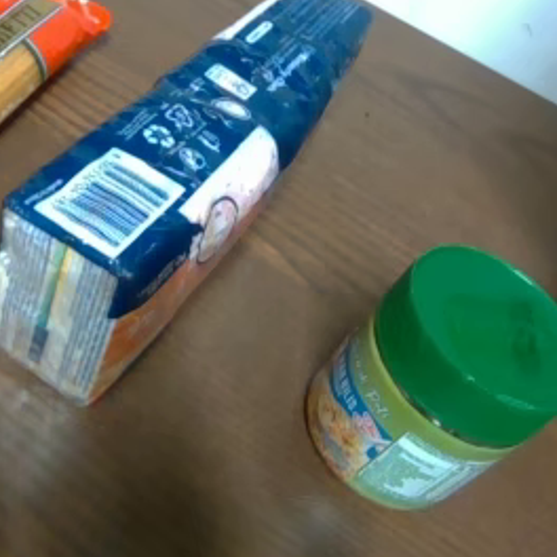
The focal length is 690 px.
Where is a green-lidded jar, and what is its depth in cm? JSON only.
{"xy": [454, 376], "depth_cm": 21.1}
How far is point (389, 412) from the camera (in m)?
0.230
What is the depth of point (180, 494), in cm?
24.0
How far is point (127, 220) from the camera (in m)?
0.219
